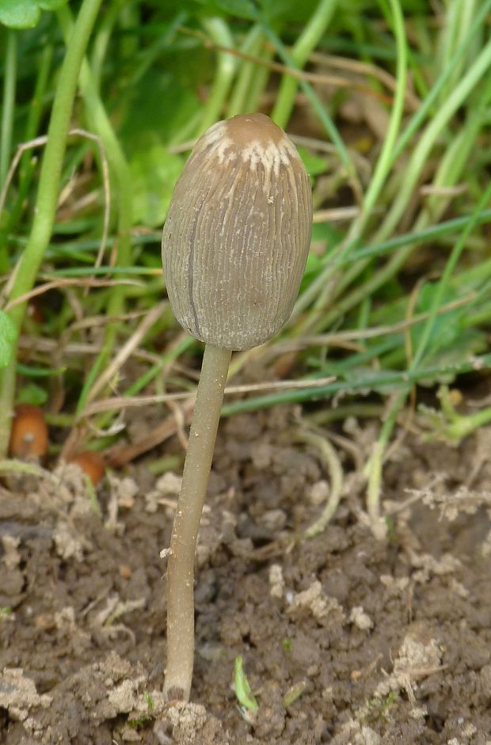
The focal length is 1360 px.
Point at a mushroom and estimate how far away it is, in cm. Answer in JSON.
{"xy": [226, 304], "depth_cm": 15.8}
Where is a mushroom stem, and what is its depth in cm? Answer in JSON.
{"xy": [192, 522], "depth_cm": 17.5}
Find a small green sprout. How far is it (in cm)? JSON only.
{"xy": [243, 687], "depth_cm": 18.6}
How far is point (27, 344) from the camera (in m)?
0.222
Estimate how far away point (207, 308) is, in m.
0.159
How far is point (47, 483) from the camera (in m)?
0.212
